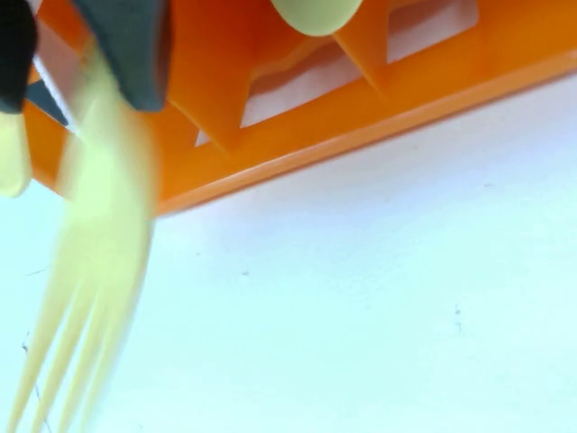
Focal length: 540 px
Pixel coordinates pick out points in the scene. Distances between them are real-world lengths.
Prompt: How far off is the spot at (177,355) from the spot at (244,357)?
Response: 4.0 centimetres

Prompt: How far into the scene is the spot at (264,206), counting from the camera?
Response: 26.8 centimetres

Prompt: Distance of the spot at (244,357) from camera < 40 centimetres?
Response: yes

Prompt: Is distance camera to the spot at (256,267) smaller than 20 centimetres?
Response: no

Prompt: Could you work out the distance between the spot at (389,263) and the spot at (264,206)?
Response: 7.6 centimetres

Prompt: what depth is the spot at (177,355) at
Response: 25.7 centimetres

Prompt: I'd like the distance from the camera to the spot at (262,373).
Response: 22.8 centimetres

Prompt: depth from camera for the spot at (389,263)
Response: 21.7 centimetres

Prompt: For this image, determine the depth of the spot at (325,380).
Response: 21.2 centimetres

